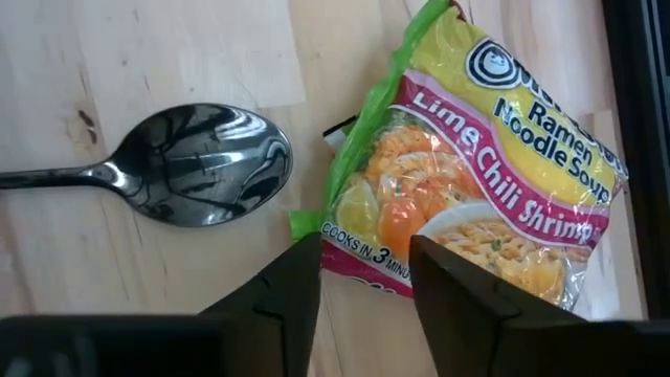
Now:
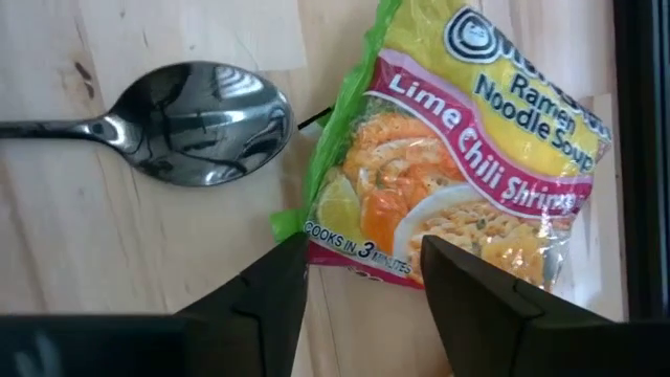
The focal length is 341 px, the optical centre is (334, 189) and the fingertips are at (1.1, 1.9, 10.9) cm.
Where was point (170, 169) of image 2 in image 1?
[170, 211]
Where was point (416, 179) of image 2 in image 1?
[434, 191]
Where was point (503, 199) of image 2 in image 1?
[519, 221]
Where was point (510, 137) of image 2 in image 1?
[528, 161]
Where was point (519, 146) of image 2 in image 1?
[537, 170]
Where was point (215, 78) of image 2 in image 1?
[213, 119]
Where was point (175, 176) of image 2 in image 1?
[176, 217]
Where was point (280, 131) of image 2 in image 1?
[281, 169]
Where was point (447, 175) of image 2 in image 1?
[465, 191]
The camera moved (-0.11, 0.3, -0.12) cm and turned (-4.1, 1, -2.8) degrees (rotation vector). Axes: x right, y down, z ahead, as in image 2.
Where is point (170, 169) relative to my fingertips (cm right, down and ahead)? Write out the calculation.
Same point in image 1: (170, 211)
Lens distortion: small
Without the rotation = (170, 211) rotated by (4.1, -1, 2.8) degrees = (163, 178)
Parallax in y = 178 - 169 = 9 px, too small to triangulate
Estimated depth ≈ 10.5 cm
Right of the camera = (x - centre x) * depth / focal length = (170 - 334) * 10.5 / 341 = -5.0 cm
Down from the camera = (y - centre y) * depth / focal length = (169 - 189) * 10.5 / 341 = -0.6 cm
Offset = (right, down, depth) - fingertips = (-5.0, -0.6, 10.5) - (1.1, 1.9, 10.9) = (-6.1, -2.5, -0.4) cm
Between the fingers? no
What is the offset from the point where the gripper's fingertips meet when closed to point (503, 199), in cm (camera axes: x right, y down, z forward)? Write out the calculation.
Same point in image 1: (519, 221)
Lens distortion: small
Without the rotation = (519, 221) rotated by (4.1, -1, 2.8) degrees = (509, 205)
Parallax in x = 509 - 503 = 6 px, too small to triangulate
Estimated depth ≈ 13.9 cm
Right of the camera = (x - centre x) * depth / focal length = (503 - 334) * 13.9 / 341 = 6.9 cm
Down from the camera = (y - centre y) * depth / focal length = (199 - 189) * 13.9 / 341 = 0.4 cm
Offset = (right, down, depth) - fingertips = (6.9, 0.4, 13.9) - (1.1, 1.9, 10.9) = (5.8, -1.5, 3.0) cm
Between the fingers? no
